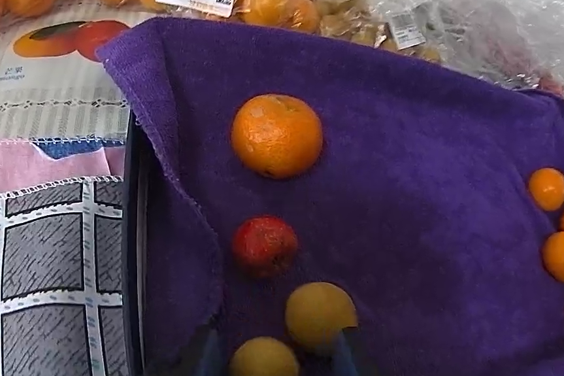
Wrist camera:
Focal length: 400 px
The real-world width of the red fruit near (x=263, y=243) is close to 2.5 cm.
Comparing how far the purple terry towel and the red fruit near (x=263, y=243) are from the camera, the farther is the purple terry towel.
